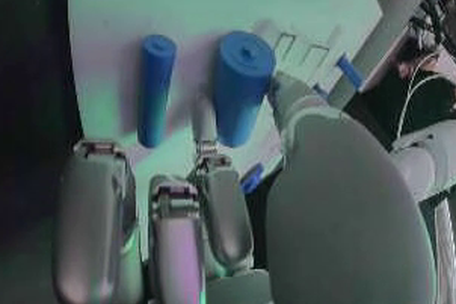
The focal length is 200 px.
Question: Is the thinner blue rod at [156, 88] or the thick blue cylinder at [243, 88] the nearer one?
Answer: thinner blue rod

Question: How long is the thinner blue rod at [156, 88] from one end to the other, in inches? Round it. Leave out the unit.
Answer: 2

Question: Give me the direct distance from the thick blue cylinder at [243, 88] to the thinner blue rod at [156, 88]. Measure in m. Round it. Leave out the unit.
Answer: 0.04

